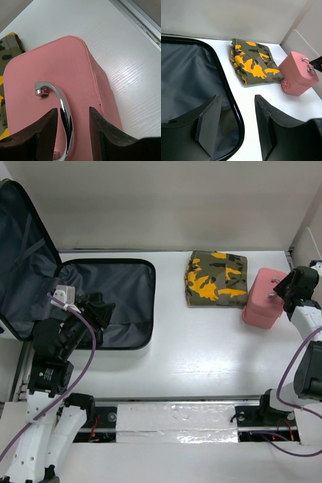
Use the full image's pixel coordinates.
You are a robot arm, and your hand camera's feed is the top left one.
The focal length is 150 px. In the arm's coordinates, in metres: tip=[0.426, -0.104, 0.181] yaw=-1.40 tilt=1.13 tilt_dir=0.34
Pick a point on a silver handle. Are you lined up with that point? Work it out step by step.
Silver handle: at (64, 109)
Spot straight below the gripper: (77, 112)
Error right in the image ≈ -0.007 m
Error up in the image ≈ 0.001 m
Image right, in the arm's axes = (cos(yaw), sin(yaw)) = (cos(-1.40), sin(-1.40)) = (0.170, -0.985)
Image up, in the arm's axes = (-sin(yaw), cos(yaw)) = (0.985, 0.170)
Move = error right * image right + error up * image up = -0.007 * (0.170, -0.985) + 0.001 * (0.985, 0.170) = (0.000, 0.007) m
Target = tip + move = (0.426, -0.104) + (0.000, 0.007) = (0.426, -0.097) m
Distance to move = sqrt(0.000^2 + 0.007^2) = 0.007 m
Lined up (within 0.02 m)? 0.007 < 0.02, so yes
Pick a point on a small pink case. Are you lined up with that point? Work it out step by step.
Small pink case: at (51, 66)
Spot straight below the gripper: (77, 112)
Error right in the image ≈ -0.031 m
Error up in the image ≈ 0.054 m
Image right, in the arm's axes = (cos(yaw), sin(yaw)) = (cos(-1.40), sin(-1.40)) = (0.170, -0.985)
Image up, in the arm's axes = (-sin(yaw), cos(yaw)) = (0.985, 0.170)
Move = error right * image right + error up * image up = -0.031 * (0.170, -0.985) + 0.054 * (0.985, 0.170) = (0.048, 0.040) m
Target = tip + move = (0.426, -0.104) + (0.048, 0.040) = (0.474, -0.064) m
Distance to move = sqrt(0.048^2 + 0.040^2) = 0.062 m
Lined up (within 0.02 m)? 0.062 >= 0.02, so no
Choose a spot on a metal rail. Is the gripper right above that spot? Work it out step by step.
Metal rail: at (155, 32)
Spot straight below the gripper: (77, 112)
Error right in the image ≈ 0.105 m
Error up in the image ≈ 0.155 m
Image right, in the arm's axes = (cos(yaw), sin(yaw)) = (cos(-1.40), sin(-1.40)) = (0.170, -0.985)
Image up, in the arm's axes = (-sin(yaw), cos(yaw)) = (0.985, 0.170)
Move = error right * image right + error up * image up = 0.105 * (0.170, -0.985) + 0.155 * (0.985, 0.170) = (0.171, -0.077) m
Target = tip + move = (0.426, -0.104) + (0.171, -0.077) = (0.597, -0.181) m
Distance to move = sqrt(0.171^2 + (-0.077)^2) = 0.188 m
Lined up (within 0.02 m)? 0.188 >= 0.02, so no
